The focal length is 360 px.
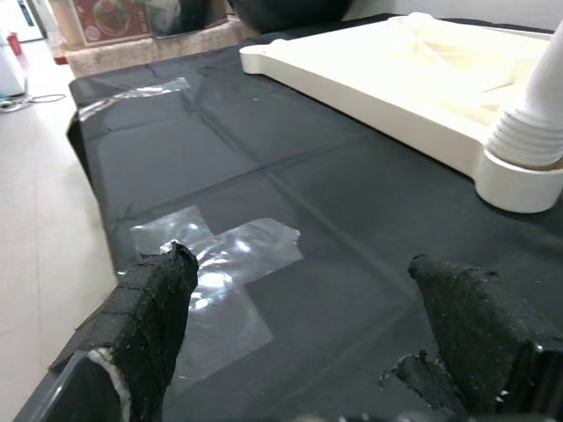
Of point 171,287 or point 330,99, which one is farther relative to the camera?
point 330,99

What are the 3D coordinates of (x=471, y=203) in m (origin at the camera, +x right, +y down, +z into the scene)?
(0.146, -0.007, 0.282)

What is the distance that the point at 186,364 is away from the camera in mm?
192

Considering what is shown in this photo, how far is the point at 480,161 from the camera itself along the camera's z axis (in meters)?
0.290

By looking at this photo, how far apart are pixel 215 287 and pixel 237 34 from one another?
104.3 centimetres

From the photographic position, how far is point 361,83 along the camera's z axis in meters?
0.432

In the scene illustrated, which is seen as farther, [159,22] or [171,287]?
[159,22]

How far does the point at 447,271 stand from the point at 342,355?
0.377 ft

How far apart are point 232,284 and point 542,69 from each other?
24.2 cm

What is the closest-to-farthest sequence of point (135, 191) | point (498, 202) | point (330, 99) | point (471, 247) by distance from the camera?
point (471, 247) → point (498, 202) → point (135, 191) → point (330, 99)

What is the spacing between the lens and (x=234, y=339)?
20.2cm

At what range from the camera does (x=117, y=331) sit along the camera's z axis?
6.3cm

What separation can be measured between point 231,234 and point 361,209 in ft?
0.341

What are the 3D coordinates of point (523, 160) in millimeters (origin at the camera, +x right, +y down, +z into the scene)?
(167, -36, 252)

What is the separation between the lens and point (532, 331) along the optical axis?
6.3cm

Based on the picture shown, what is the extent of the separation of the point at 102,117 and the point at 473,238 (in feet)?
1.603

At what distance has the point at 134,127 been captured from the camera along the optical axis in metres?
0.466

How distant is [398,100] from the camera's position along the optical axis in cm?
38.5

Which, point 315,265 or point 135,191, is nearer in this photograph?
point 315,265

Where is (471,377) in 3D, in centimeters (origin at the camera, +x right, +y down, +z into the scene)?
(4.0, 3.5, 7.7)

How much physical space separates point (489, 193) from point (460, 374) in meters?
0.234

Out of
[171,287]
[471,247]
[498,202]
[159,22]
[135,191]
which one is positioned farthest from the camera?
[159,22]

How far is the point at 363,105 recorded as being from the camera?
42.0 cm
